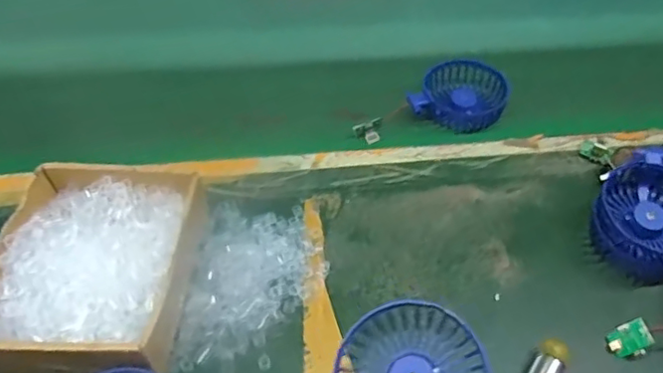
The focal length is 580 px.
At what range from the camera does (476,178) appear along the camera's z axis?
53.8 cm

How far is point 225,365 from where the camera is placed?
43.9cm

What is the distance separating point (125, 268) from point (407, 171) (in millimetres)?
259

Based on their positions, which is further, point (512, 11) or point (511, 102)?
point (512, 11)

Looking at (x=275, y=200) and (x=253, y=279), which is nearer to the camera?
(x=253, y=279)

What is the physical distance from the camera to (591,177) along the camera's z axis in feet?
1.744

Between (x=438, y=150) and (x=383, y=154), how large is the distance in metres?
0.057

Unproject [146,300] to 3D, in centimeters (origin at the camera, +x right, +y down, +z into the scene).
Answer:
(-12.9, 8.1, 42.3)

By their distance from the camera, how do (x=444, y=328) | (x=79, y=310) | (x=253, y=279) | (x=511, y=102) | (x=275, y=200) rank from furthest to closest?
1. (x=511, y=102)
2. (x=275, y=200)
3. (x=253, y=279)
4. (x=79, y=310)
5. (x=444, y=328)

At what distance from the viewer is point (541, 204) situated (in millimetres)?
524

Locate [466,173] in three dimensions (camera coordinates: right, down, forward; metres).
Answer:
(0.130, -0.012, 0.541)

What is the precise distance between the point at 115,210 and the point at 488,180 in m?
0.328

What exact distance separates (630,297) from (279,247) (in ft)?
0.971

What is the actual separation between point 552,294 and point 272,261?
9.23 inches

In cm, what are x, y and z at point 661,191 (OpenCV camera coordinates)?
(28.9, 0.4, 48.2)

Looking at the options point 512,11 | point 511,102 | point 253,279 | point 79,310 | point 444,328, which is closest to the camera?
point 444,328

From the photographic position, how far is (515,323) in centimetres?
45.4

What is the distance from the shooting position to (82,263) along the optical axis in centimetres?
44.4

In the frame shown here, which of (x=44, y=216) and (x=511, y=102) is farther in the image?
(x=511, y=102)

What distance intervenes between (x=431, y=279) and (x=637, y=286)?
173mm

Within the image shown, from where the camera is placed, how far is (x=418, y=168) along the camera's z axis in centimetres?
55.1

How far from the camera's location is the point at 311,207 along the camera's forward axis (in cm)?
52.8

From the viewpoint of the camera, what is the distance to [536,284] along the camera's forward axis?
1.560ft
